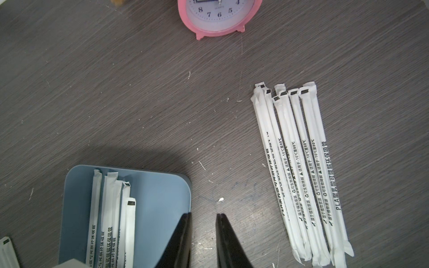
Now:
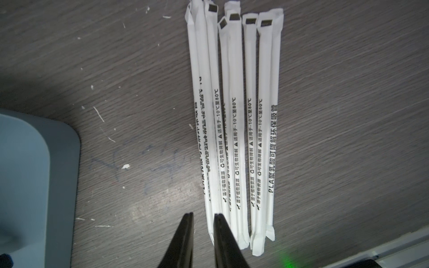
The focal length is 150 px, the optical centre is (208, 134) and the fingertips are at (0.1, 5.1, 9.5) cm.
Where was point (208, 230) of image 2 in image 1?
[292, 248]
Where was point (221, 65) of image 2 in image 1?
[280, 122]
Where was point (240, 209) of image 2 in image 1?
[316, 226]
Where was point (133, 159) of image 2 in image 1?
[226, 193]
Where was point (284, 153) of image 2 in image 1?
[341, 176]
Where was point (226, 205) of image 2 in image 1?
[303, 223]
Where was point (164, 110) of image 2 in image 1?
[243, 157]
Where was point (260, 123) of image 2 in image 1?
[316, 156]
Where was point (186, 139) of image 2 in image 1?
[261, 174]
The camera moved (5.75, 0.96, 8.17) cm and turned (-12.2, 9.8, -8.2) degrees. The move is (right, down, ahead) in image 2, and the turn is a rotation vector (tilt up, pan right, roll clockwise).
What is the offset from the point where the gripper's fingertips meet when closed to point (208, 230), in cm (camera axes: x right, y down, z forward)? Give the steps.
Match in image 1: (292, 248)
Lens distortion: small
Corrected for the turn = (292, 248) rotated by (12.2, -9.8, 8.2) degrees = (242, 206)
Shift in x = 242 - 208 = 34 px
Pixels from centre = 242 - 208 = 34 px
Depth = (focal length * move right - pixels from centre * move ahead) / shift = (150 * 5.75 - 34 * 8.17) / 34 = (862.5 - 277.78) / 34 = 584.72 / 34 = 17.2 cm
Right of the camera ≈ 0.0 cm
Down from the camera ≈ 10.3 cm
Offset = (right, down, depth) - fingertips = (0.0, 10.3, 17.2) - (0.1, 5.1, 9.5) = (-0.1, 5.2, 7.7) cm
Between the fingers? no
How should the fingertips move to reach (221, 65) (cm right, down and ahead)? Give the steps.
Match in image 1: (280, 122)
Lens distortion: small
Corrected for the turn = (280, 122) rotated by (12.2, -9.8, 8.2) degrees = (255, 99)
Shift in x = 255 - 221 = 34 px
Pixels from centre = 255 - 208 = 47 px
Depth = (focal length * move right - pixels from centre * move ahead) / shift = (150 * 5.75 - 47 * 8.17) / 34 = (862.5 - 383.99) / 34 = 478.51 / 34 = 14.1 cm
Right of the camera ≈ 1.3 cm
Down from the camera ≈ -6.0 cm
Offset = (right, down, depth) - fingertips = (1.3, -6.0, 14.1) - (0.1, 5.1, 9.5) = (1.2, -11.1, 4.6) cm
Between the fingers? no
